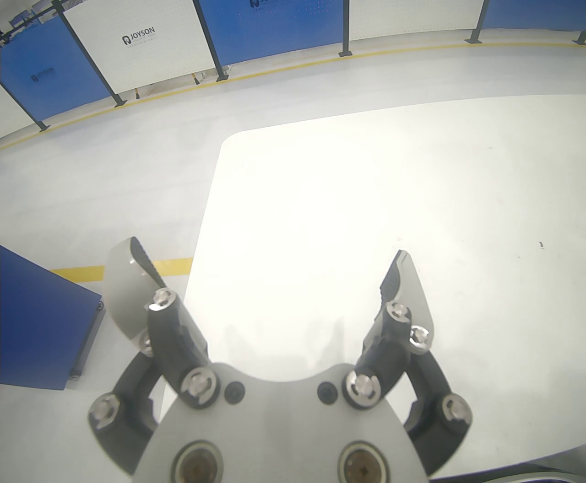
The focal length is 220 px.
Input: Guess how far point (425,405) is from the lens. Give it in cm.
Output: Close to 7.0cm.
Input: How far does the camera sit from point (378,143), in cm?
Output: 42.5cm.
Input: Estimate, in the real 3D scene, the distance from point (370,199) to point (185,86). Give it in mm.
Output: approx 3449mm
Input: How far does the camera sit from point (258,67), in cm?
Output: It's roughly 266.7cm from the lens.
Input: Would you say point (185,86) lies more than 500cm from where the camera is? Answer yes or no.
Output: no
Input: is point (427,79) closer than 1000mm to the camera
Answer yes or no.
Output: no
